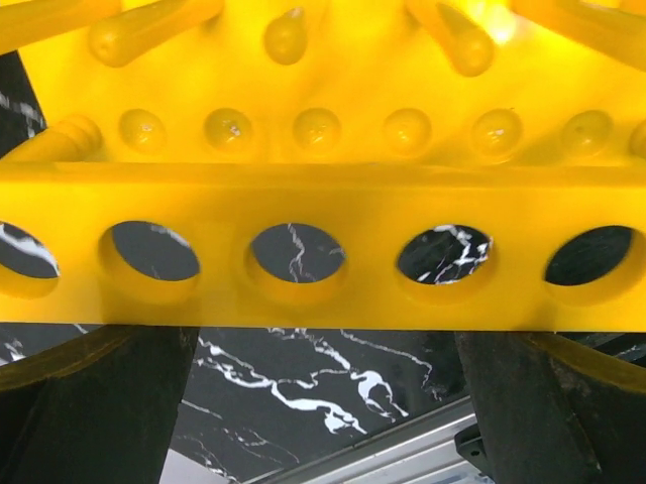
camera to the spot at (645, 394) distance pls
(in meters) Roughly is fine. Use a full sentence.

In this image, the depth of the spot at (645, 394) is roughly 0.06 m.

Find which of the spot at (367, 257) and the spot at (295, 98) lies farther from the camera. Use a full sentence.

Of the two, the spot at (367, 257) and the spot at (295, 98), the farther is the spot at (295, 98).

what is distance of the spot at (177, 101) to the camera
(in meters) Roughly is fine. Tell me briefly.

The depth at the spot at (177, 101) is 0.13 m.

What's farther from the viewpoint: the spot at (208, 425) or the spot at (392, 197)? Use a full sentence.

Comparing the spot at (392, 197) and the spot at (208, 425), the more distant object is the spot at (208, 425).

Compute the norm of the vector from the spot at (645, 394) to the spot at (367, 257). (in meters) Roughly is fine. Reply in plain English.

Straight-line distance, the spot at (645, 394) to the spot at (367, 257): 0.05 m.

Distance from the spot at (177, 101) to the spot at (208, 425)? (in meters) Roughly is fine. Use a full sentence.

The direct distance between the spot at (208, 425) and the spot at (177, 101) works out to 0.24 m.

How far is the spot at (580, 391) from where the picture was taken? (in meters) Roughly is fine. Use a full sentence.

Looking through the camera, the spot at (580, 391) is about 0.07 m away.

